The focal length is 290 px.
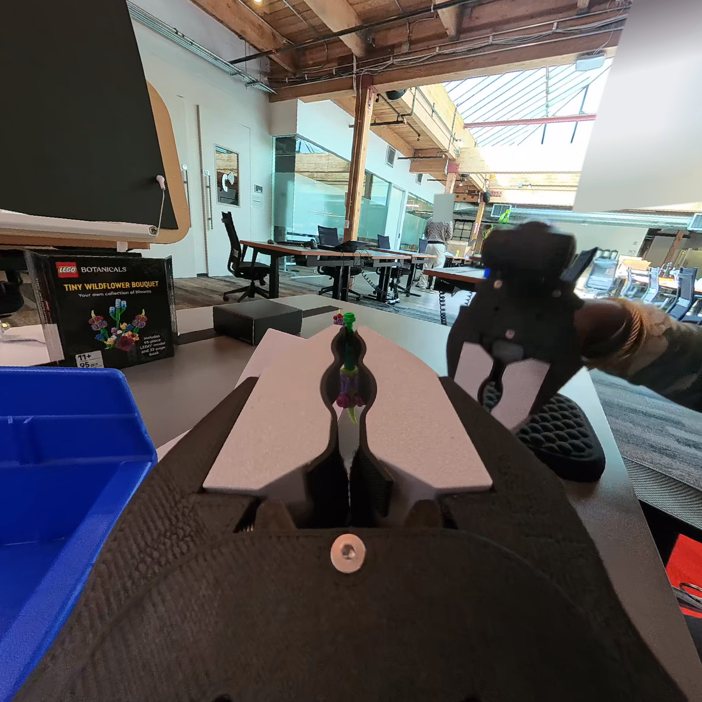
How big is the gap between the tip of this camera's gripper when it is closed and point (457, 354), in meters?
0.139

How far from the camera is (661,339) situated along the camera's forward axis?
0.877ft

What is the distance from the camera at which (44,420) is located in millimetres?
151

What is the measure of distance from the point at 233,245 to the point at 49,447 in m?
3.601

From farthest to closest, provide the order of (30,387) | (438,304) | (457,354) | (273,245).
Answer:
(438,304) > (273,245) > (457,354) > (30,387)

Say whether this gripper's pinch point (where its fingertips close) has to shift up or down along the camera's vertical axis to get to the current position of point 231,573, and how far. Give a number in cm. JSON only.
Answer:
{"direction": "down", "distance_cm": 4.5}

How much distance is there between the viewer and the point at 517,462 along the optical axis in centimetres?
6.8

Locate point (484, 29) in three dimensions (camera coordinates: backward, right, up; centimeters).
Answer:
(-327.5, 148.6, 357.6)

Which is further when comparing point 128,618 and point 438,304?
point 438,304

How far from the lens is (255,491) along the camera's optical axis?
0.063 meters

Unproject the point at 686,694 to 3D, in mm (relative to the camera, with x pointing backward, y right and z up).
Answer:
(-138, 157, -161)

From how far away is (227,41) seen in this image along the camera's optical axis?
161.34 inches

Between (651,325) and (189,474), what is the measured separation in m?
0.369

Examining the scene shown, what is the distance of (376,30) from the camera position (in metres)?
3.692

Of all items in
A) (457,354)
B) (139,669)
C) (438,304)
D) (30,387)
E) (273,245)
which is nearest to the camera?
(139,669)

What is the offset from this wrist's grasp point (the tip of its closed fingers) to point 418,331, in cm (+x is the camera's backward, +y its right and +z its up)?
(-55.0, 15.9, 3.6)

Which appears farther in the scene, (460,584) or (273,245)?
(273,245)

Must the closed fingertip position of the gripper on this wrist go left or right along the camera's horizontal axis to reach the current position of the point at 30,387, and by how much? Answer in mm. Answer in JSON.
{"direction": "left", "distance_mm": 158}

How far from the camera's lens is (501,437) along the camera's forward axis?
0.075m

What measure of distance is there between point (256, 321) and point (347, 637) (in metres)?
0.465

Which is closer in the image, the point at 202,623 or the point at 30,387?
the point at 202,623

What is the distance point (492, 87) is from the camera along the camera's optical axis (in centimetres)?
438.4

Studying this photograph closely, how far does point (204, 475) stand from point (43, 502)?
6.84 inches

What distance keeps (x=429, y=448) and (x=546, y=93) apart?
6347 millimetres

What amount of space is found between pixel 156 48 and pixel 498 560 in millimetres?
5643

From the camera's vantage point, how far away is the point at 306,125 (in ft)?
16.165

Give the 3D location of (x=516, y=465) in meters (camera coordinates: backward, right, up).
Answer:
(-0.068, 0.038, -0.026)
